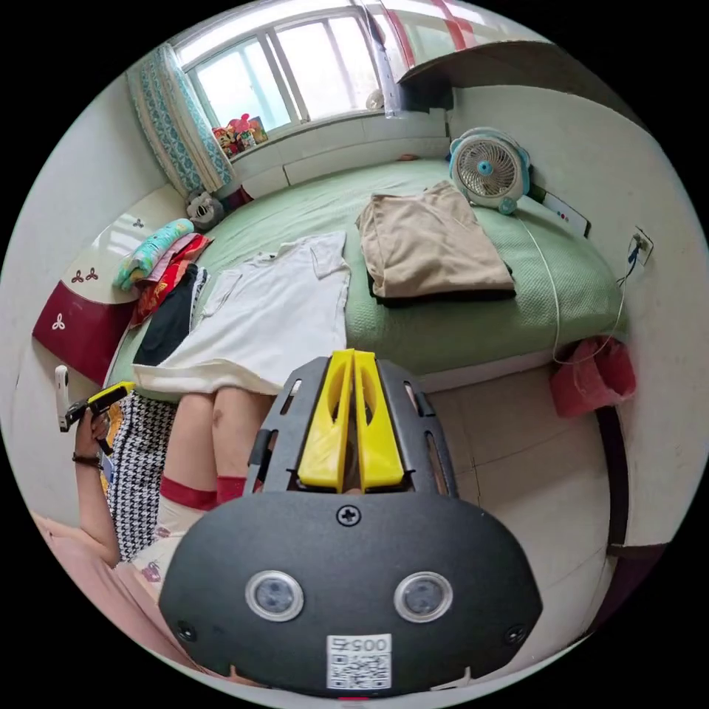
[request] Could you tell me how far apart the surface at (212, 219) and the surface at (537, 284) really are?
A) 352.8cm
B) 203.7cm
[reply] B) 203.7cm
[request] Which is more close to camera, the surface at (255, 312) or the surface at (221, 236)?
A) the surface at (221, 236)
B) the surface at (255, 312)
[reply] B) the surface at (255, 312)
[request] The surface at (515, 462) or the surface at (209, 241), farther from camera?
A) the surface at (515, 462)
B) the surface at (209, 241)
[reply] B) the surface at (209, 241)
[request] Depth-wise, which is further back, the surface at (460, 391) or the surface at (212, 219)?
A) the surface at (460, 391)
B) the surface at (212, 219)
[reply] B) the surface at (212, 219)
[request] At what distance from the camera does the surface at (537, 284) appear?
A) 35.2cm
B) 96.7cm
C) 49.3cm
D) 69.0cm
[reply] A) 35.2cm
